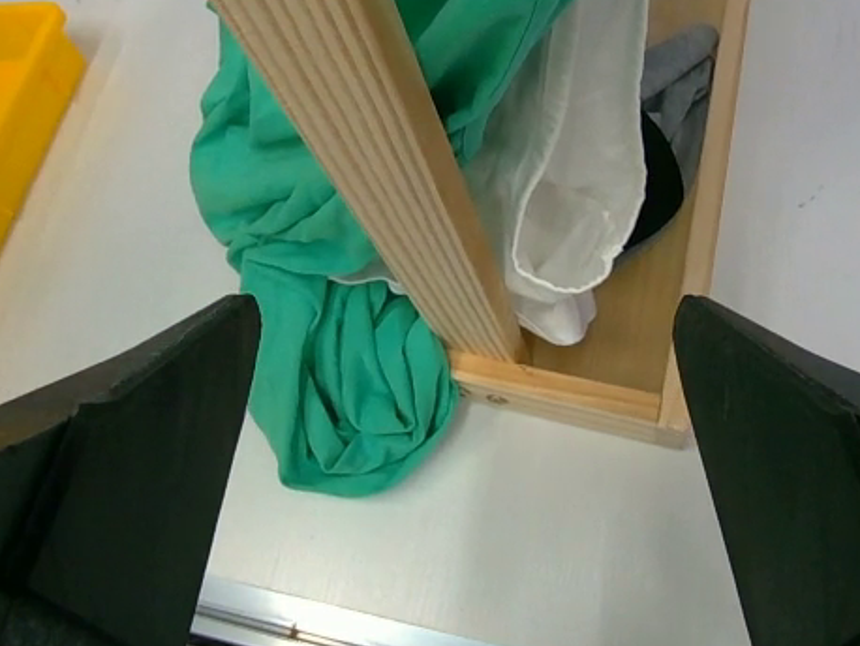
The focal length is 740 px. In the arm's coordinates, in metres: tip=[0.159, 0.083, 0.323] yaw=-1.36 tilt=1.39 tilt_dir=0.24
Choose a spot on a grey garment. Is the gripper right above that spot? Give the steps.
Grey garment: pixel (676, 79)
Where the gripper would land: (580, 523)
Error right in the image ≈ 0.092 m
Error up in the image ≈ 0.283 m
Image right, in the arm's axes = (cos(yaw), sin(yaw)) = (cos(-1.36), sin(-1.36)) = (0.209, -0.978)
Image up, in the arm's axes = (-sin(yaw), cos(yaw)) = (0.978, 0.209)
Move = error right · image right + error up · image up = 0.092 · (0.209, -0.978) + 0.283 · (0.978, 0.209) = (0.296, -0.031) m
New position = tip + move = (0.159, 0.083) + (0.296, -0.031) = (0.455, 0.052) m
Length of the move = √(0.296² + (-0.031)²) = 0.298 m
Lined up (within 0.02 m)? 0.298 ≥ 0.02, so no
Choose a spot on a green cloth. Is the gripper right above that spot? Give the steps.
Green cloth: pixel (492, 4)
Where the gripper would land: (580, 523)
Error right in the image ≈ 0.007 m, after correcting for the viewing angle (in raw pixels, the point is left of the landing spot)
Error up in the image ≈ 0.091 m
Image right, in the arm's axes = (cos(yaw), sin(yaw)) = (cos(-1.36), sin(-1.36)) = (0.209, -0.978)
Image up, in the arm's axes = (-sin(yaw), cos(yaw)) = (0.978, 0.209)
Move = error right · image right + error up · image up = 0.007 · (0.209, -0.978) + 0.091 · (0.978, 0.209) = (0.090, 0.012) m
New position = tip + move = (0.159, 0.083) + (0.090, 0.012) = (0.249, 0.095) m
Length of the move = √(0.090² + 0.012²) = 0.091 m
Lined up (within 0.02 m)? 0.091 ≥ 0.02, so no
